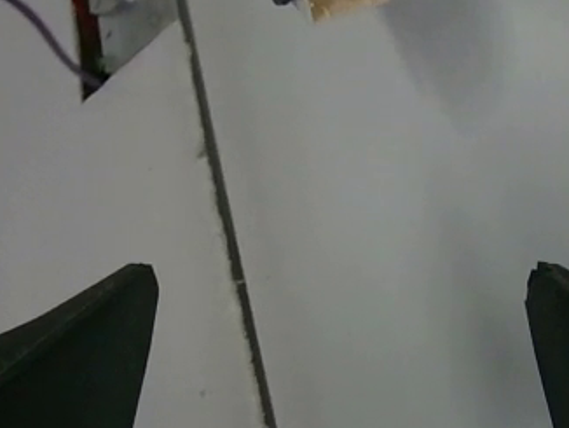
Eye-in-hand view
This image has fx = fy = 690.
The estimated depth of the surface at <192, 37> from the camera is 54.1cm.
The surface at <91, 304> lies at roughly 12.4cm from the camera.
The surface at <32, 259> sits 62.1cm from the camera.
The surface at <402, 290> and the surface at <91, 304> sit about 26.7cm from each other.
